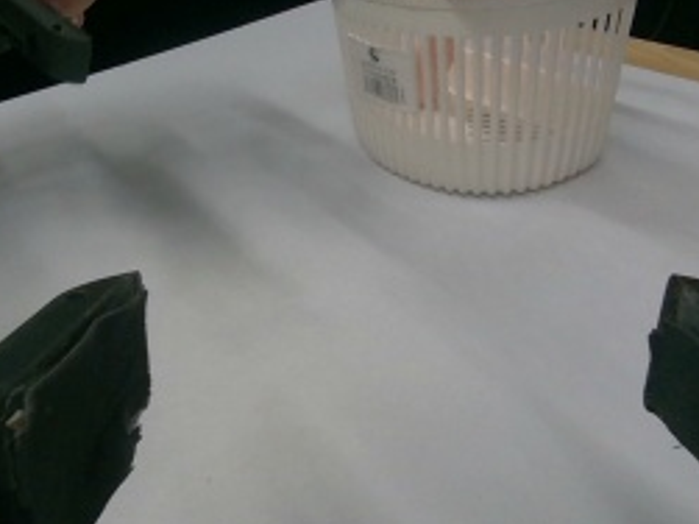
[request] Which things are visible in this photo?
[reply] A pale slatted basket with a label stands on a light surface, with dark gripper jaws at the edges of the view.
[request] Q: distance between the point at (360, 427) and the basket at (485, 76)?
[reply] Around 6.4 inches, point to point.
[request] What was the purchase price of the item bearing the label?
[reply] The purchase price cannot be determined from this photo.
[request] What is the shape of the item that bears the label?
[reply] Round, with slightly tapered sides
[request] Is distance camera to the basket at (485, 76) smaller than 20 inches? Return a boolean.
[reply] True
